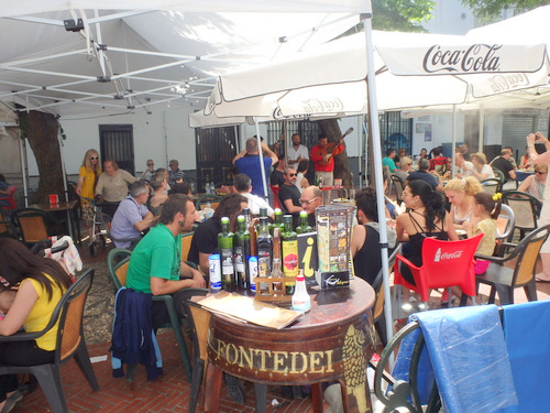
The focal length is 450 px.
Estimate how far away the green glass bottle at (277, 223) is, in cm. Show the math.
Edges: (279, 208), (280, 232)
Real size ≈ 15.5 cm
Size in the image = √((280 − 279)² + (232 − 208)²) = 24 px
Depth = focal length × real size / size in the image = 450 × 15.5 / 24 = 290.6 cm
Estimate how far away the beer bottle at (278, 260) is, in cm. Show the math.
Edges: (273, 227), (279, 294)
Real size ≈ 39.0 cm
Size in the image = √((279 − 273)² + (294 − 227)²) = 67 px
Depth = focal length × real size / size in the image = 450 × 39.0 / 67 = 261.9 cm
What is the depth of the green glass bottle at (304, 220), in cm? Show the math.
Edges: (304, 210), (304, 233)
Real size ≈ 14.9 cm
Size in the image = 233 − 210 = 23 px
Depth = focal length × real size / size in the image = 450 × 14.9 / 23 = 291.5 cm
